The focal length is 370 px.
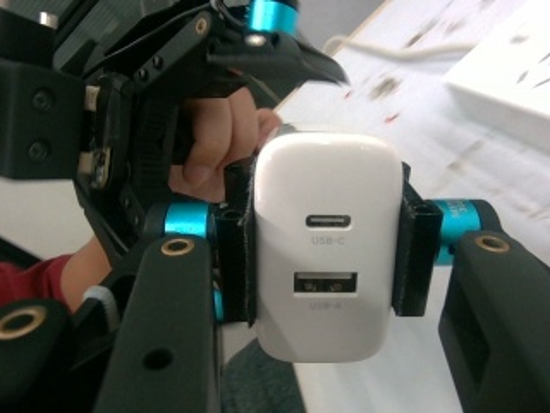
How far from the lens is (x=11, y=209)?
199.6 cm

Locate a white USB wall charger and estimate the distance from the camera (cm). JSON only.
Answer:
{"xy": [329, 172], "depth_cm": 8.8}

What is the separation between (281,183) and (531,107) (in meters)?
0.14

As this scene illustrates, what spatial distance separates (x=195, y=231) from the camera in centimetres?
8.8

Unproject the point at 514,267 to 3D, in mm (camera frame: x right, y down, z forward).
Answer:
(44, 11, 67)

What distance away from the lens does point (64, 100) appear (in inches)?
6.11

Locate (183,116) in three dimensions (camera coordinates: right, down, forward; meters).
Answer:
(-0.041, -0.041, 0.170)

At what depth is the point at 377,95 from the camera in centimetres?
33.9

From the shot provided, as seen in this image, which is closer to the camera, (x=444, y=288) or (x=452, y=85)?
(x=444, y=288)

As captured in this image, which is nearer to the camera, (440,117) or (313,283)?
(313,283)

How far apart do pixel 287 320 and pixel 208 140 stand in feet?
0.34

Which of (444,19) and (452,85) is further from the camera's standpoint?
(444,19)

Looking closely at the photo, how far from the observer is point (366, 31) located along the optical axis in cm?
45.9

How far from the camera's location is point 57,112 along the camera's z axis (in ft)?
0.50

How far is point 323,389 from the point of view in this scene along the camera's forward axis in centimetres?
18.9

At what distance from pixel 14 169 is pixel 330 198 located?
4.97 inches

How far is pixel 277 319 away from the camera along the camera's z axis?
9.6 centimetres

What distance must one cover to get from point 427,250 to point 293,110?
404 mm
